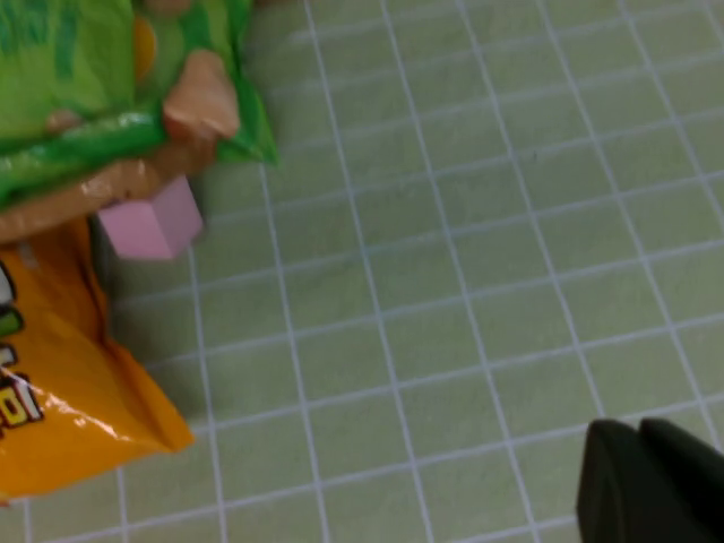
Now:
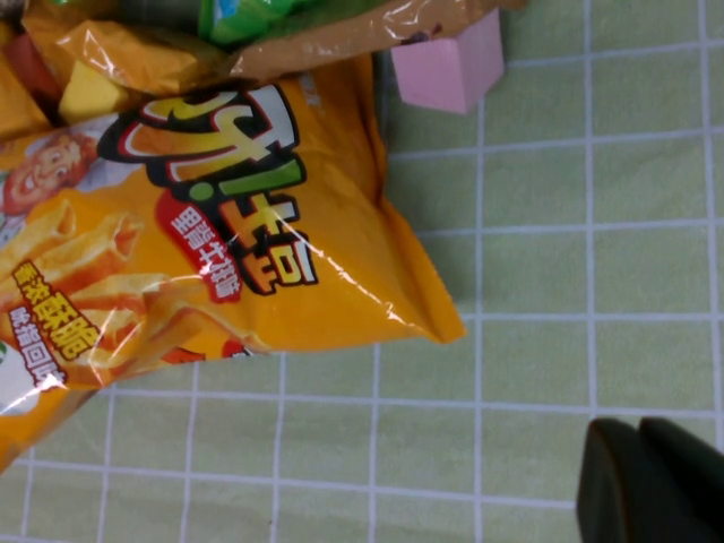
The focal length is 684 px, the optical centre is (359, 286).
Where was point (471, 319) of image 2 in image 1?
[205, 431]
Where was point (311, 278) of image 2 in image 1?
[37, 415]
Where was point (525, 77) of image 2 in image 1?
[222, 227]
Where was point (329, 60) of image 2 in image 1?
[40, 229]
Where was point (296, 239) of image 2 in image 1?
[16, 381]
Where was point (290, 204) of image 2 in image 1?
[7, 350]
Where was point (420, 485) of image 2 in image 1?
out of view
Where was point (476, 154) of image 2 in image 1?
[192, 291]
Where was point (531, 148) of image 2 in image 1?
[235, 281]
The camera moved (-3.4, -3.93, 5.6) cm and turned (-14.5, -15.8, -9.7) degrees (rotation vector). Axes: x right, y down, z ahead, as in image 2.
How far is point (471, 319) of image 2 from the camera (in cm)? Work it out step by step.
In image 1: (205, 431)
Lens distortion: small
Corrected for the turn = (205, 431) rotated by (14.5, 15.8, 9.7) degrees = (391, 243)
Parallax in x = 391 − 471 = -80 px
Pixels from centre = 391 − 359 = 32 px
Depth = (focal length × move right − pixels from centre × move ahead) ÷ parallax = (684 × (-3.4) − 32 × 5.6) ÷ (-80) = (-2325.6 − 179.2) ÷ (-80) = -2504.8 ÷ (-80) = 31.3 cm
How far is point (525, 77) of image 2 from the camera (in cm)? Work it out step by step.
In image 1: (222, 227)
Lens distortion: small
Corrected for the turn = (222, 227) rotated by (14.5, 15.8, 9.7) degrees = (438, 39)
Parallax in x = 438 − 525 = -87 px
Pixels from centre = 438 − 359 = 79 px
Depth = (focal length × move right − pixels from centre × move ahead) ÷ parallax = (684 × (-3.4) − 79 × 5.6) ÷ (-87) = (-2325.6 − 442.4) ÷ (-87) = -2768 ÷ (-87) = 31.8 cm
